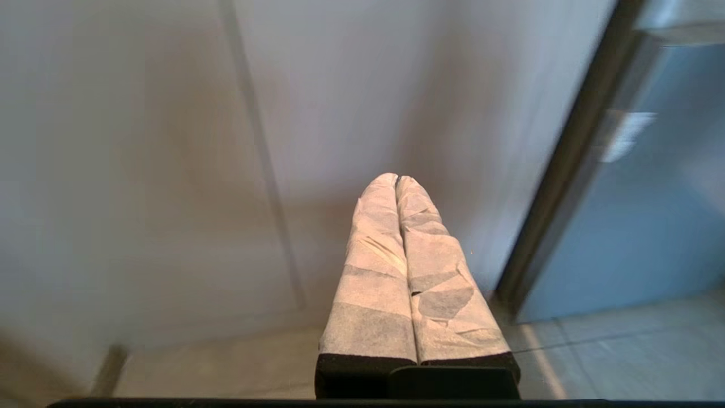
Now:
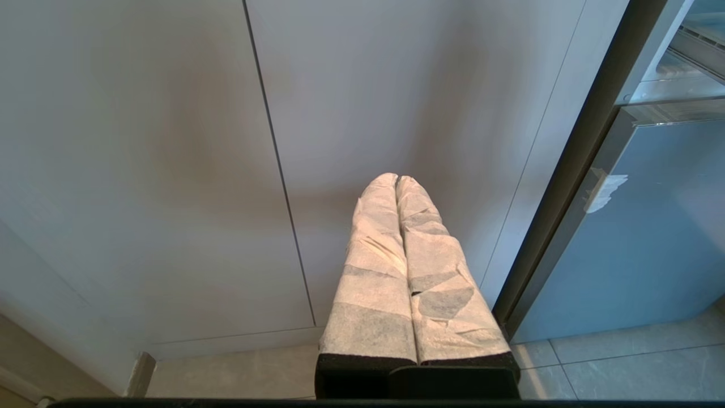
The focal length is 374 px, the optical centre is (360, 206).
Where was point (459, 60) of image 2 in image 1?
out of view
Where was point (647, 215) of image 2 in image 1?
[668, 166]
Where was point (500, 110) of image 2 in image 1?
[506, 38]
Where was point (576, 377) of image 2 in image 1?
[586, 357]
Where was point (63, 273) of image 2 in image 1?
out of view
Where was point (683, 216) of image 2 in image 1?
[708, 167]
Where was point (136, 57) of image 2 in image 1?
out of view
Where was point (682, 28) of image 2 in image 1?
out of view
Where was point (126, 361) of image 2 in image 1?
[90, 352]
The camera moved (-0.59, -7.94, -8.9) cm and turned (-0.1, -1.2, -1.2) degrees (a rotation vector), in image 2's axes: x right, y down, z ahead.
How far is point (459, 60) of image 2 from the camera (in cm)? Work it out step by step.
Match in image 1: out of view, so can't triangulate
Depth by eye ≈ 55.0 cm
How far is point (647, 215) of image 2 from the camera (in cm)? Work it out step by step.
Match in image 1: (668, 166)
Lens distortion: small
Corrected for the turn = (668, 166) rotated by (0.1, 1.2, 1.2) degrees = (682, 171)
Parallax in y = 171 − 215 = -44 px
Pixels from centre = 171 − 206 = -35 px
Depth = (focal length × move down − pixels from centre × move ahead) / parallax = (374 × (-7.94) − (-35) × (-8.9)) / (-44) = (-2969.56 − 311.5) / (-44) = -3281.06 / (-44) = 74.6 cm
